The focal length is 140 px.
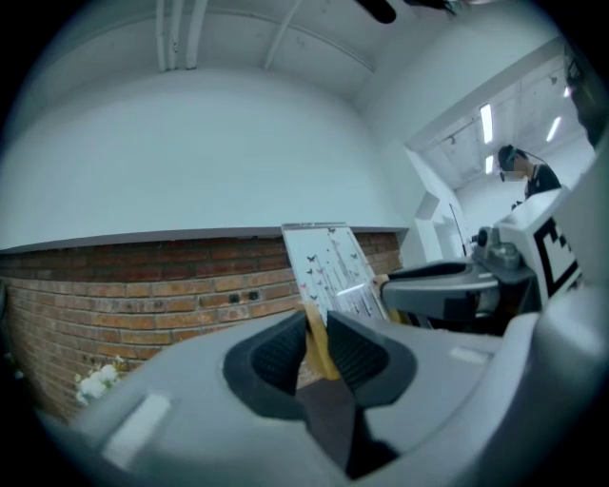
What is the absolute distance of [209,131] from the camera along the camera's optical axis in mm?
441

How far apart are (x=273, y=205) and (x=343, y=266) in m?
0.410

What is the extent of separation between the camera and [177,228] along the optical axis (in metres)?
0.327

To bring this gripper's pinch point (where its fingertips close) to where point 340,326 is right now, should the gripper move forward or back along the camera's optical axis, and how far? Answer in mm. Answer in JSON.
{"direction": "back", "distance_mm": 20}

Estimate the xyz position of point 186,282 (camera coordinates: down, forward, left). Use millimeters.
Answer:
(144, 397, 429)

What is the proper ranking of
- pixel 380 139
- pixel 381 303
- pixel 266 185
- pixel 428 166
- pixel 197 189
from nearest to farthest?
1. pixel 381 303
2. pixel 197 189
3. pixel 266 185
4. pixel 380 139
5. pixel 428 166

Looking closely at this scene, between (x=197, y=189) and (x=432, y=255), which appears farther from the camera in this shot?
(x=432, y=255)

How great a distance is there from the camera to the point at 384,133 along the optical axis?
40.48 inches

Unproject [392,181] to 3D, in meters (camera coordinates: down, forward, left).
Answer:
(-0.454, 0.971, -0.629)

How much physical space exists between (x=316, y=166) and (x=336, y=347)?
69.9 cm

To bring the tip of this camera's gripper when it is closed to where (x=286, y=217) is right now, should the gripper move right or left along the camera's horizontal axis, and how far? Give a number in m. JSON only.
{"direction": "left", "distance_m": 0.090}

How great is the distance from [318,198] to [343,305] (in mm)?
527

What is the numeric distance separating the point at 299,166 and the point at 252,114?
40.0 cm

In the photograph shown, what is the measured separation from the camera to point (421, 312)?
0.318 ft

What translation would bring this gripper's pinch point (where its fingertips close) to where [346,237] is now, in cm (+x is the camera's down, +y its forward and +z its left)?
(-5.7, 5.8, -3.6)

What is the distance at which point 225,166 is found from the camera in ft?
1.449

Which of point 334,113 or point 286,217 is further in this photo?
point 334,113

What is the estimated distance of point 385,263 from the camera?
0.871m

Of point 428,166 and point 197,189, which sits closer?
point 197,189

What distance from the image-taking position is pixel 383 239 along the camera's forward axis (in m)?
0.928

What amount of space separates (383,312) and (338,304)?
0.055 m

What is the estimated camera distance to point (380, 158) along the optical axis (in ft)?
3.382

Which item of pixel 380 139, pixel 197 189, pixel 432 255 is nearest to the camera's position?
pixel 197 189

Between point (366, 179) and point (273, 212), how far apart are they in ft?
2.140

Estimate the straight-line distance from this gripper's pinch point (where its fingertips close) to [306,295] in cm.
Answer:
1.5

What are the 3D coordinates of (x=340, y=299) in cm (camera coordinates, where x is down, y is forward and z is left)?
(5.2, 12.0, -2.6)

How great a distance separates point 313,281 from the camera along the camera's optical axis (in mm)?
121
